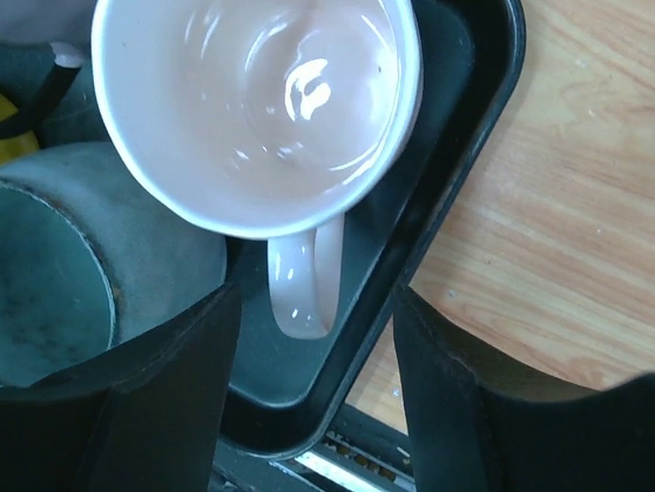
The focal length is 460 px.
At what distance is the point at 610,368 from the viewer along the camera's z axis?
0.200 m

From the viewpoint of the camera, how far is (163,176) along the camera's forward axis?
131mm

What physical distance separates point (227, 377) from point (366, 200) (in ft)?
0.340

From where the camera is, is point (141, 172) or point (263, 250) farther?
point (263, 250)

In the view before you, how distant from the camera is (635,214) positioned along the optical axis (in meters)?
0.183

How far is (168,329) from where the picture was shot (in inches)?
4.10

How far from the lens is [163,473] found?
8.5 centimetres

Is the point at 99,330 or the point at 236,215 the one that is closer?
the point at 236,215

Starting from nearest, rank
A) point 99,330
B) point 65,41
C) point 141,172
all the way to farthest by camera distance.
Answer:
point 141,172 < point 65,41 < point 99,330

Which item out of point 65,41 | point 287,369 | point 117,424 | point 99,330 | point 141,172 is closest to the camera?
point 117,424

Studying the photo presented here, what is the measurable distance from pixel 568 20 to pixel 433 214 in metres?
0.090

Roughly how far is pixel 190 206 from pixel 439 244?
11.6cm

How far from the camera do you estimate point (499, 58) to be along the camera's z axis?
16.6cm

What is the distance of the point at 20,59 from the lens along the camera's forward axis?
225 millimetres

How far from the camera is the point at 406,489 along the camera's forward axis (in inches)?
9.98

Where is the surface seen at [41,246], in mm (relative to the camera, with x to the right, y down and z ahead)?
(-127, 0, 204)

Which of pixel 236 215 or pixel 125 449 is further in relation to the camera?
pixel 236 215

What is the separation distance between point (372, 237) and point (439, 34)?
8.9 centimetres

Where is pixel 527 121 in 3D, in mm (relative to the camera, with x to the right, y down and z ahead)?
(81, -51, 183)

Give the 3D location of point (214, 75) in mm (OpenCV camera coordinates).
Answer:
(-39, -59, 158)

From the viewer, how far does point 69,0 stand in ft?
0.532

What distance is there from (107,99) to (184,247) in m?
0.061

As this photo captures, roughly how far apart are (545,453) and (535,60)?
0.554 ft
